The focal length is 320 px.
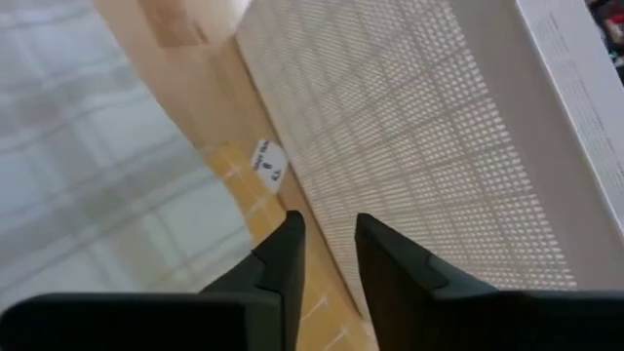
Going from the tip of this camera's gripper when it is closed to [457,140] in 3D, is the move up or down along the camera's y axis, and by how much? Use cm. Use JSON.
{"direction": "up", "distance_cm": 3.7}

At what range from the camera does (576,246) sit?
15.0 centimetres

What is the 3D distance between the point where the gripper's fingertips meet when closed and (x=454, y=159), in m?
0.11

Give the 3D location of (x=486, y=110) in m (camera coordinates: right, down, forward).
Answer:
(0.089, -0.033, 0.160)

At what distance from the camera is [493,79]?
6.01 inches

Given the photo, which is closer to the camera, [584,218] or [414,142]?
[584,218]

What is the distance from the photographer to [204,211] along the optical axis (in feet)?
0.74

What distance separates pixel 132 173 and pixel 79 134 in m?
0.04

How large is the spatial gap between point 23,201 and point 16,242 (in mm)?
24

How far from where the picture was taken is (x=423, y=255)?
7.4 centimetres

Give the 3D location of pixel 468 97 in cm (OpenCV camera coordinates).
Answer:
(8.2, -4.1, 16.5)

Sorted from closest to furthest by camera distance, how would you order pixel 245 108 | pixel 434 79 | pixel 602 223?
pixel 602 223 → pixel 434 79 → pixel 245 108

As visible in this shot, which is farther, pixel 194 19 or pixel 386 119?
pixel 194 19

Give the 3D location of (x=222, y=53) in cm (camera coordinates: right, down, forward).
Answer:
(-8.5, -11.7, 30.5)

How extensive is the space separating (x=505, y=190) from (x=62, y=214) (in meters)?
0.25

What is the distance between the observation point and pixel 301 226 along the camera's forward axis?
94 millimetres

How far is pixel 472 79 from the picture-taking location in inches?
6.31

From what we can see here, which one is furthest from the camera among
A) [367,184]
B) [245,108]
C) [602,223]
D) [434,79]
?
[245,108]

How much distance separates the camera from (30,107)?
20.1 cm

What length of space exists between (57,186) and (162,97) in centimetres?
10.3

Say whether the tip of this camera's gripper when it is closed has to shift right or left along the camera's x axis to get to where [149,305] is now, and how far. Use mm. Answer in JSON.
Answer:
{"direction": "left", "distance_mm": 29}

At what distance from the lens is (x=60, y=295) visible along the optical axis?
0.04 m

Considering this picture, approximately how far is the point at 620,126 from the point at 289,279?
43.0cm

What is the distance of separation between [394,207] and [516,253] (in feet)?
0.26

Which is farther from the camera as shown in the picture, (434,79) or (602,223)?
(434,79)

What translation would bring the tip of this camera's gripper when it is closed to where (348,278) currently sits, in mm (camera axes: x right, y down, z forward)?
(25, 81, 194)

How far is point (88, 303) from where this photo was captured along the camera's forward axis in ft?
0.12
